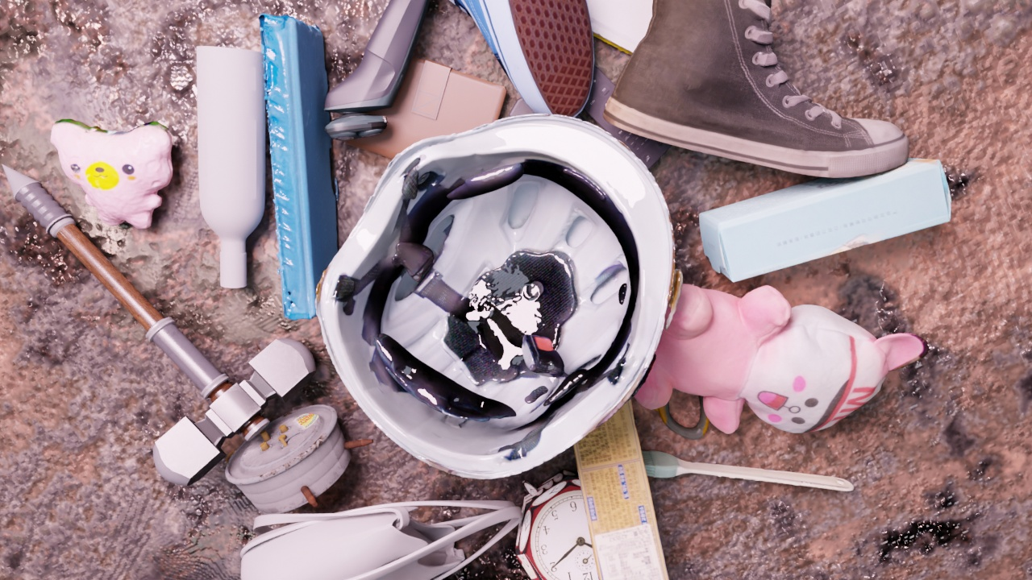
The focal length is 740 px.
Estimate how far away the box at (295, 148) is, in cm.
59.7
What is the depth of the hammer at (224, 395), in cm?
64.1
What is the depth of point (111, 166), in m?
0.600
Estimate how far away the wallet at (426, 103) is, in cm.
62.0
